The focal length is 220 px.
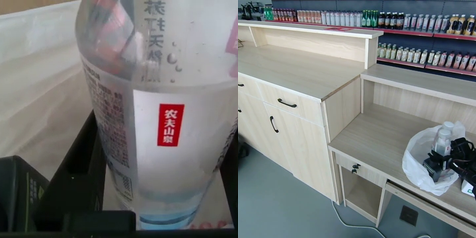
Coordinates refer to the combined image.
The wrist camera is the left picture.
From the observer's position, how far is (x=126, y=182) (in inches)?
3.74

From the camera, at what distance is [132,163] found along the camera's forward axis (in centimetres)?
8.2

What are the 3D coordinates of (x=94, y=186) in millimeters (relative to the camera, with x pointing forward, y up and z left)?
(79, -24, 8)

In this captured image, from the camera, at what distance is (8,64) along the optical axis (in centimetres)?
15.7

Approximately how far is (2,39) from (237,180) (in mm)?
157

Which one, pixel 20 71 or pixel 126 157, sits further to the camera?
pixel 20 71

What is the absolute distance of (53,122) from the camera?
0.221 metres

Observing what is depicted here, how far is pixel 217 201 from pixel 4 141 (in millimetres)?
193

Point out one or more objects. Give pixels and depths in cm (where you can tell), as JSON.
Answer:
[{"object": "held bottle", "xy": [173, 113]}, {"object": "bag", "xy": [15, 99], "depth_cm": 19.3}]

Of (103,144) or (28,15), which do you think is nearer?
(103,144)

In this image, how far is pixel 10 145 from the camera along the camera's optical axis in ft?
0.679

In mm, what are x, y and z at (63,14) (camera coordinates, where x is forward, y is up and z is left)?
(159, 76, 40)

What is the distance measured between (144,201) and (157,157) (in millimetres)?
35

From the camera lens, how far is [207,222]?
16.3 centimetres

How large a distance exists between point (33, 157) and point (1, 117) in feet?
0.145

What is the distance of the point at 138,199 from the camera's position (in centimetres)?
9.9

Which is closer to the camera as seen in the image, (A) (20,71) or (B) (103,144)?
(B) (103,144)

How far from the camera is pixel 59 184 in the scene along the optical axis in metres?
0.076
